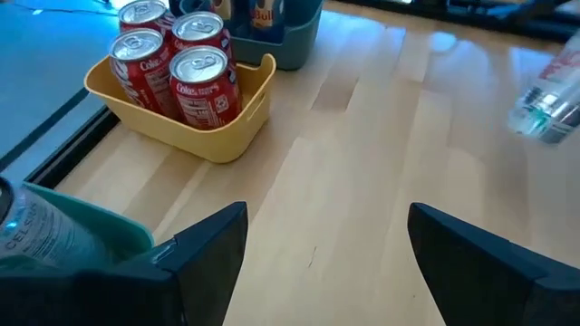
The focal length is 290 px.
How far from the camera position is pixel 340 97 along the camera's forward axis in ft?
1.423

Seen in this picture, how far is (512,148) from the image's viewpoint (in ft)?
1.244

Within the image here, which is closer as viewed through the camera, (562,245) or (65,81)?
(562,245)

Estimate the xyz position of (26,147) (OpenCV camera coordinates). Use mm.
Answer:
(-1350, -96, 1474)

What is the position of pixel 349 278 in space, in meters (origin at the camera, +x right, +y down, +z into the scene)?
(0.056, 0.111, 0.288)

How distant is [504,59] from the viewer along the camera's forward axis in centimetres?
48.4

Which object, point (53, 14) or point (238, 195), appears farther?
point (53, 14)

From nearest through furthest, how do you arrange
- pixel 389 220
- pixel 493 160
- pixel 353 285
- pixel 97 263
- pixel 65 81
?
pixel 97 263, pixel 353 285, pixel 389 220, pixel 493 160, pixel 65 81

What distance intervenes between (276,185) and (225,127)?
0.094m

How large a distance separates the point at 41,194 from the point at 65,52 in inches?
89.36

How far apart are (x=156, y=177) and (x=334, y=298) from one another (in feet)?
0.810

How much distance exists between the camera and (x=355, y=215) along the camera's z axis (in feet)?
1.068

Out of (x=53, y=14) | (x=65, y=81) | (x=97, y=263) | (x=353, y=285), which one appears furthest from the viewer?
(x=53, y=14)

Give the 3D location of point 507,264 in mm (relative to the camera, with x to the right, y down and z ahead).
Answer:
(45, 21, 61)

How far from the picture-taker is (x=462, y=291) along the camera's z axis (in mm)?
74

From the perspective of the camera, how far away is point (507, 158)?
36.9 centimetres

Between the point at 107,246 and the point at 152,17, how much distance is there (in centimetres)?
25.0

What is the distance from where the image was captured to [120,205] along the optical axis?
33.4 centimetres

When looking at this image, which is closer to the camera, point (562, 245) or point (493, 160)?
point (562, 245)

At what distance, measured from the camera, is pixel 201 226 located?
8.3 centimetres

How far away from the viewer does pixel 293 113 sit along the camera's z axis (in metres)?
0.415

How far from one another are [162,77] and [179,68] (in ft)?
0.128

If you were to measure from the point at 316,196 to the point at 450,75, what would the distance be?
311 millimetres
